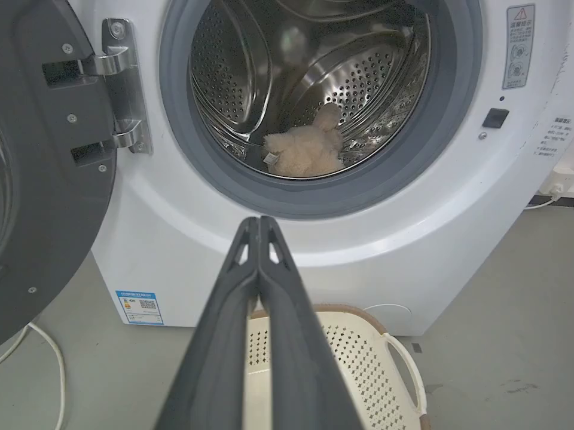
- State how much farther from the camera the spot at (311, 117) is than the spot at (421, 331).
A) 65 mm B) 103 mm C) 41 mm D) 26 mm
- B
